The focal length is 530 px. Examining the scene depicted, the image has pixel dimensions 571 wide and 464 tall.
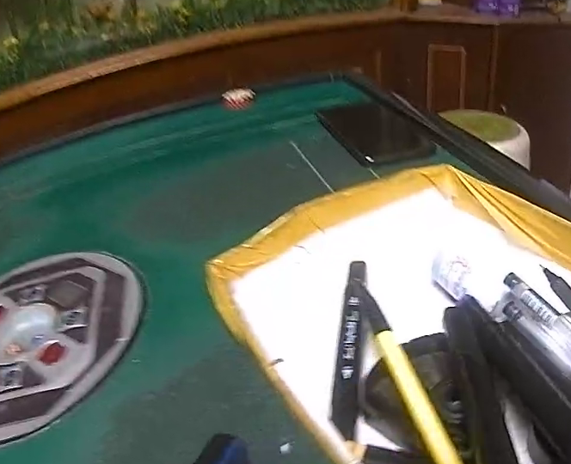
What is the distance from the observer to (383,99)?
62.4 centimetres

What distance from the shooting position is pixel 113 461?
244 mm

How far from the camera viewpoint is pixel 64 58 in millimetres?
1264

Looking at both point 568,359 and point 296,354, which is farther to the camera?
point 296,354

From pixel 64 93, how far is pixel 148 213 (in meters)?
0.940

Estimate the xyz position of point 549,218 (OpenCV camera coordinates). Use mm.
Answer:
(161, -11, 296)

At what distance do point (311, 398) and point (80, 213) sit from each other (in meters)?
0.338

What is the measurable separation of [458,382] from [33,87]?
131.3cm

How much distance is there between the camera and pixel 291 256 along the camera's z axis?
1.097 ft

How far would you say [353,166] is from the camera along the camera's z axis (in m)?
0.490

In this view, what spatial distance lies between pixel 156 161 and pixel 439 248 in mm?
352

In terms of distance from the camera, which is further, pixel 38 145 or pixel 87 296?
pixel 38 145

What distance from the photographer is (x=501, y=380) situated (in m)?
0.213

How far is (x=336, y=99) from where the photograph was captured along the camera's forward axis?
0.672 meters

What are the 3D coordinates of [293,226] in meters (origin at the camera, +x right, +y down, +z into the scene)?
(0.005, -0.003, 0.334)

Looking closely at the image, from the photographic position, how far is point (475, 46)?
1.361m

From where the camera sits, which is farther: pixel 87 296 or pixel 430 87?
pixel 430 87
